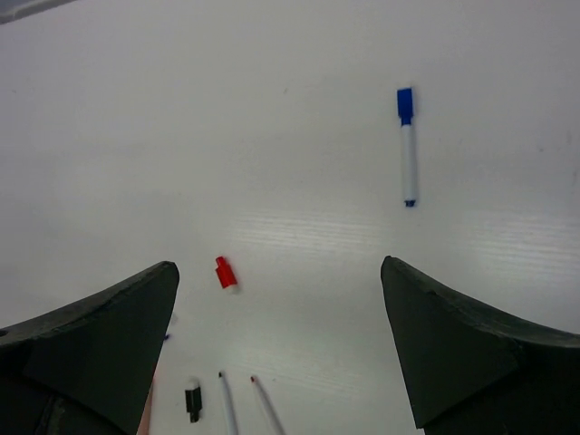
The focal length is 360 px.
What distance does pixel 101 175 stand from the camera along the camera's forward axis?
19.02 inches

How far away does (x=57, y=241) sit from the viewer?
1.666 ft

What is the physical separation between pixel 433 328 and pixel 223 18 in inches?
17.29

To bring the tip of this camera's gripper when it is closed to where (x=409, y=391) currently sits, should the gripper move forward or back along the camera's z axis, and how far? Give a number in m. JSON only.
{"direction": "back", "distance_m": 0.031}

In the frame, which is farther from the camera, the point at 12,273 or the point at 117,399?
the point at 12,273

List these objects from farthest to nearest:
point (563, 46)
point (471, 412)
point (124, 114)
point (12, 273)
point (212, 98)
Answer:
point (12, 273) → point (124, 114) → point (212, 98) → point (563, 46) → point (471, 412)

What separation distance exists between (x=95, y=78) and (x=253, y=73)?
0.272m

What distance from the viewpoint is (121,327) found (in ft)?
0.330

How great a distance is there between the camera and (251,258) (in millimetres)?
370

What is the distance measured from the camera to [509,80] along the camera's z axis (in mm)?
286

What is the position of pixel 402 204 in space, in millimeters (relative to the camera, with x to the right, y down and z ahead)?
(97, -14, 312)

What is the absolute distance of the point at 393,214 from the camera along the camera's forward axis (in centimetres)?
31.4

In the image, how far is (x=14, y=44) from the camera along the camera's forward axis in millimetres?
615

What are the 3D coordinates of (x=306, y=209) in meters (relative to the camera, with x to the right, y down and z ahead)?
(0.015, -0.010, 0.349)

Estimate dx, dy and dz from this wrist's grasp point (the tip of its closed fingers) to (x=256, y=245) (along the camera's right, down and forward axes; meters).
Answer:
(-0.031, 0.006, 0.220)

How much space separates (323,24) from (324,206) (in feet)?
0.616

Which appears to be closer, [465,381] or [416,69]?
[465,381]

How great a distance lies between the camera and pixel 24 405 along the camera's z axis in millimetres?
66

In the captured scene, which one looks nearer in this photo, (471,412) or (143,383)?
(471,412)

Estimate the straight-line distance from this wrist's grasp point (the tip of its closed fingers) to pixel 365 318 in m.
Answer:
0.192

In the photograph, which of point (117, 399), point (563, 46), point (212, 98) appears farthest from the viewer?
point (212, 98)

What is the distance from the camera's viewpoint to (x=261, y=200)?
1.222ft

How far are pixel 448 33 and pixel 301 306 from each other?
27.9 centimetres

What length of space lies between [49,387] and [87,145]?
0.514 meters

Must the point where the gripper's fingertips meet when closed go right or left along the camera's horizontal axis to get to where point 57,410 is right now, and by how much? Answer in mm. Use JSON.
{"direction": "left", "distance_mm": 44}

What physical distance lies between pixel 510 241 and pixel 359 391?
176 millimetres

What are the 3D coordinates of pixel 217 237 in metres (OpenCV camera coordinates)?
(-0.081, 0.019, 0.391)
